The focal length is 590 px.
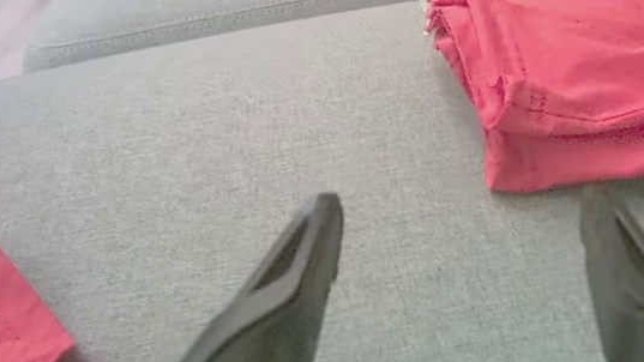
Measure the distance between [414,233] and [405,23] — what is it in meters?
0.208

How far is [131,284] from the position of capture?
0.235m

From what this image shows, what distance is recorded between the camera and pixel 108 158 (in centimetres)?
30.7

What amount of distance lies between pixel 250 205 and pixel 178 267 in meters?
0.037

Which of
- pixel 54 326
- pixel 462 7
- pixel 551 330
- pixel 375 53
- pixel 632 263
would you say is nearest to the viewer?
pixel 632 263

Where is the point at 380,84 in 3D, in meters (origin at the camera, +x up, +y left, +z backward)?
(0.052, -0.031, -0.314)

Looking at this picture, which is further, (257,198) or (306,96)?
(306,96)

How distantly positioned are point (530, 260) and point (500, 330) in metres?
0.031

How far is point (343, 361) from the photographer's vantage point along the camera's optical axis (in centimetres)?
18.9

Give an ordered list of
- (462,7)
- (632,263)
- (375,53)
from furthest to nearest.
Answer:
1. (375,53)
2. (462,7)
3. (632,263)

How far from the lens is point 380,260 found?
0.707 ft

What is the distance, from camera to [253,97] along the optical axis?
32.9 cm

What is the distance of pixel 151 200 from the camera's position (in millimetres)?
272

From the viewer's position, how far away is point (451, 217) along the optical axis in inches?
8.81

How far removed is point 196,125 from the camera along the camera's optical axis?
31.6 centimetres

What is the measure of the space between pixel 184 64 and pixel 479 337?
0.921 feet

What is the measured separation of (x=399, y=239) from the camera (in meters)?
0.222

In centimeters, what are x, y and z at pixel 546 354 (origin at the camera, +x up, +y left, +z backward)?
(-5.4, -6.8, -17.4)

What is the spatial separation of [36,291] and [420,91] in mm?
185

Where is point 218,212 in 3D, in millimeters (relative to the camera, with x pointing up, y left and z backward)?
(-13, 40, -255)

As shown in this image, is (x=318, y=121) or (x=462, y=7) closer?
(x=462, y=7)

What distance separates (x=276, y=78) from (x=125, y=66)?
0.124 m
